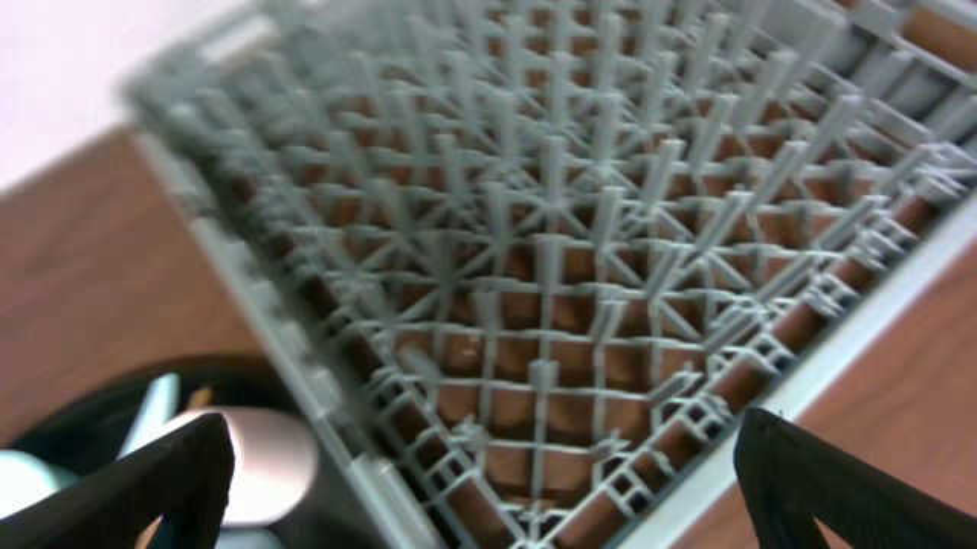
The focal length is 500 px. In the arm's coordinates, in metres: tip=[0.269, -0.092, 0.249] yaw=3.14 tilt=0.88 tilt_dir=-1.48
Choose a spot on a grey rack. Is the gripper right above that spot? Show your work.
Grey rack: at (554, 211)
Spot straight below the gripper: (530, 494)
Error right in the image ≈ 0.027 m
Error up in the image ≈ 0.204 m
Image right, in the arm's axes = (cos(yaw), sin(yaw)) = (cos(3.14), sin(3.14)) = (-1.000, 0.002)
Image up, in the arm's axes = (-sin(yaw), cos(yaw)) = (-0.002, -1.000)
Move = error right · image right + error up · image up = 0.027 · (-1.000, 0.002) + 0.204 · (-0.002, -1.000) = (-0.027, -0.204) m
Goal = tip + move = (0.269, -0.092) + (-0.027, -0.204) = (0.242, -0.296) m
Distance to move = √((-0.027)² + (-0.204)²) = 0.206 m
Lined up (within 0.02 m)? 0.206 ≥ 0.02, so no
